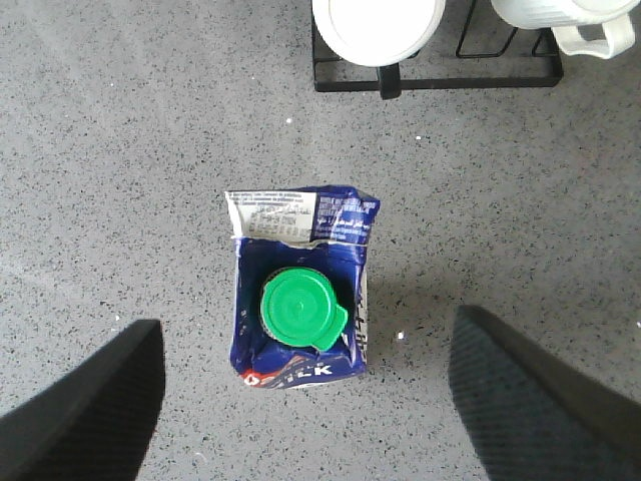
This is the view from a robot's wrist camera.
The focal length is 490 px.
> Subtracting the camera distance of the green cap near (301,313) from that of the cup, is the result positive or negative?
Positive
> Suppose a depth-based mist overlay is applied to the picture. Which of the green cap near (301,313) or the cup would be hidden less by the mist?
The green cap
> If you cut the picture in two and binned the half without the cup, which half, left or right, did you bin?
Left
> Which direction, left or right, in the image should the cup be carried to place it onto the green cap near (301,313)?
Left
